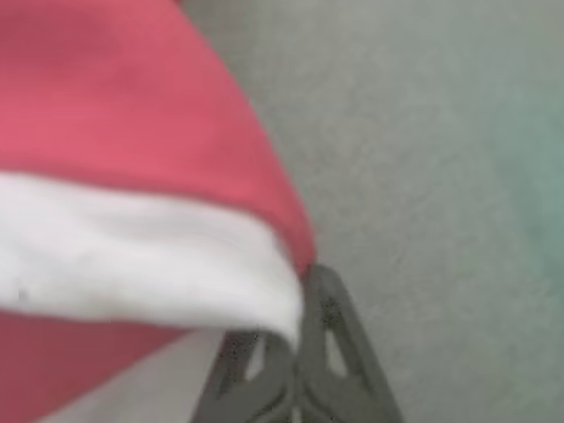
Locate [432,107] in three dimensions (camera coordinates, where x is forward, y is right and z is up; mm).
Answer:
(259, 55, 38)

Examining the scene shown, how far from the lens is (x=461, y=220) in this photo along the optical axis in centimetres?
23.2

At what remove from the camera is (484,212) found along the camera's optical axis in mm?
240

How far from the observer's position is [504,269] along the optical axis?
0.231m

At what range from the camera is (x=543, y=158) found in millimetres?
277

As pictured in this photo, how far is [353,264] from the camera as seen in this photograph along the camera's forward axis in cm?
19.9

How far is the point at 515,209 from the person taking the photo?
0.250 meters

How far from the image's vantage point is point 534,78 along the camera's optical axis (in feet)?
1.017

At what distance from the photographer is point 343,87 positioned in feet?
0.792

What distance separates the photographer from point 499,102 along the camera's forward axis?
284 millimetres
